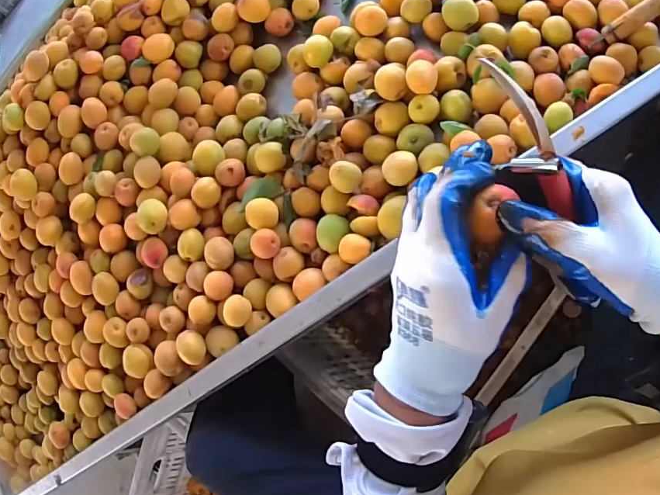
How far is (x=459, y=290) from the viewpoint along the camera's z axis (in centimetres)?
26.2

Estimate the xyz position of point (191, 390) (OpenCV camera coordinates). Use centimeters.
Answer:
(-17.4, 17.1, 54.5)

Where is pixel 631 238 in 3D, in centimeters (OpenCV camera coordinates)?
(17.7, -0.3, 24.1)

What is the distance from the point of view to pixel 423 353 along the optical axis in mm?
281

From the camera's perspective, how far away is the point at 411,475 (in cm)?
30.3

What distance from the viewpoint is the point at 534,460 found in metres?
0.317

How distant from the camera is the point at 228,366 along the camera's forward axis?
1.739 feet

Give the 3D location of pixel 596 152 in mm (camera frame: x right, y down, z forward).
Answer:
(497, -179, 787)

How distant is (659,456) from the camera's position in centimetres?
23.3

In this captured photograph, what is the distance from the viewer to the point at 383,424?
0.296m

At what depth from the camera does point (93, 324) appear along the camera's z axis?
612 mm

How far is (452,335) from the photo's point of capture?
276 millimetres
